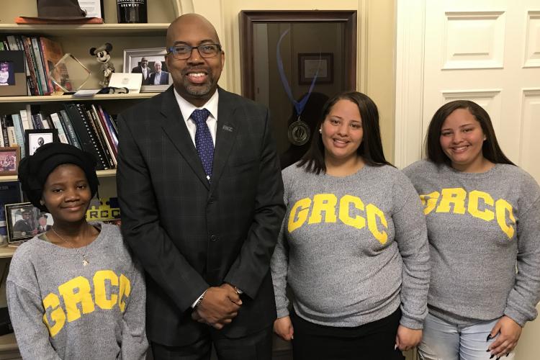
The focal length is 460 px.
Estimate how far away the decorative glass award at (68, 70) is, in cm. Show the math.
Endpoints: (56, 62), (82, 86)
Physical size ≈ 16.0 cm
Size in pixels = sqrt((82 - 56)^2 + (86 - 62)^2) = 35 px
Depth = focal length * physical size / size in pixels = 460 * 16.0 / 35 = 210.3 cm
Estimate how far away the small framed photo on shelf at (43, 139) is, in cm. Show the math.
Endpoints: (24, 141), (59, 141)
Physical size ≈ 14.3 cm
Size in pixels = 59 - 24 = 35 px
Depth = focal length * physical size / size in pixels = 460 * 14.3 / 35 = 187.9 cm
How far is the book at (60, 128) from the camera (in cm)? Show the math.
Endpoints: (53, 113), (65, 143)
Physical size ≈ 13.9 cm
Size in pixels = sqrt((65 - 53)^2 + (143 - 113)^2) = 32 px
Depth = focal length * physical size / size in pixels = 460 * 13.9 / 32 = 199.8 cm
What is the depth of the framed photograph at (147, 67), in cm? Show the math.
Endpoints: (122, 70), (167, 70)
Physical size ≈ 19.8 cm
Size in pixels = 167 - 122 = 45 px
Depth = focal length * physical size / size in pixels = 460 * 19.8 / 45 = 202.4 cm
